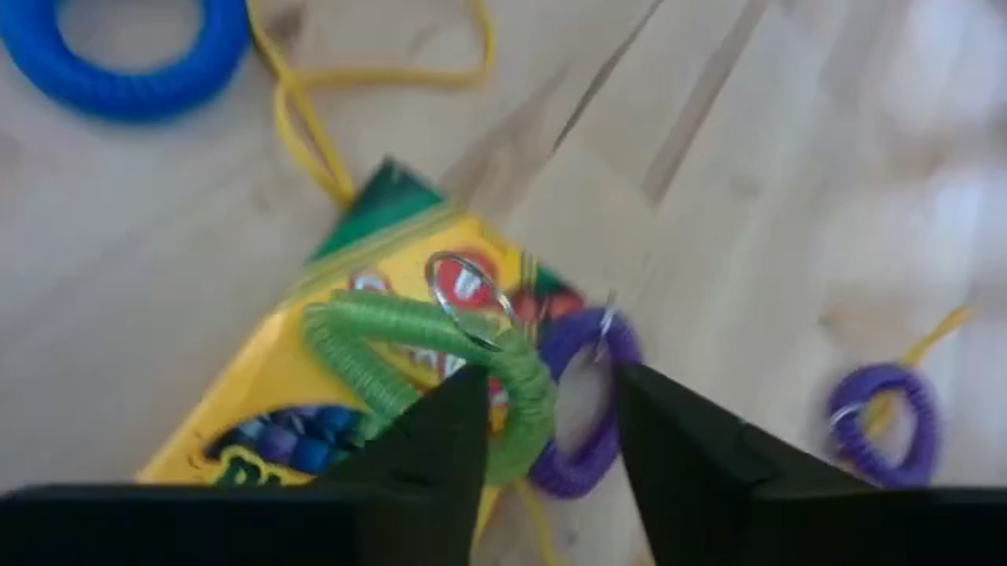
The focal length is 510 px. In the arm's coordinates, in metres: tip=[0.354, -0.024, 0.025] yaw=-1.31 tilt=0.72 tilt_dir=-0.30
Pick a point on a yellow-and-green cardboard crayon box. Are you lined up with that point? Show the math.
Yellow-and-green cardboard crayon box: at (274, 423)
Spot straight below the gripper: (525, 381)
Offset right in the picture ≈ -0.054 m
Offset up in the picture ≈ -0.009 m
Picture right, in the arm's axes = (cos(yaw), sin(yaw)) = (cos(-1.31), sin(-1.31)) = (0.258, -0.966)
Picture up, in the arm's axes = (-sin(yaw), cos(yaw)) = (0.966, 0.258)
Move = offset right × picture right + offset up × picture up = -0.054 × (0.258, -0.966) + (-0.009) × (0.966, 0.258) = (-0.023, 0.050) m
Target = tip + move = (0.354, -0.024) + (-0.023, 0.050) = (0.331, 0.026) m
Distance to move = √((-0.023)² + 0.050²) = 0.055 m
Lined up (within 0.02 m)? 0.055 ≥ 0.02, so no
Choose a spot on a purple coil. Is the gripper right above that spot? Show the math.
Purple coil: at (568, 477)
Spot straight below the gripper: (525, 381)
Offset right in the picture ≈ 0.022 m
Offset up in the picture ≈ -0.025 m
Picture right, in the arm's axes = (cos(yaw), sin(yaw)) = (cos(-1.31), sin(-1.31)) = (0.258, -0.966)
Picture up, in the arm's axes = (-sin(yaw), cos(yaw)) = (0.966, 0.258)
Move = offset right × picture right + offset up × picture up = 0.022 × (0.258, -0.966) + (-0.025) × (0.966, 0.258) = (-0.018, -0.028) m
Target = tip + move = (0.354, -0.024) + (-0.018, -0.028) = (0.336, -0.052) m
Distance to move = √((-0.018)² + (-0.028)²) = 0.033 m
Lined up (within 0.02 m)? 0.033 ≥ 0.02, so no
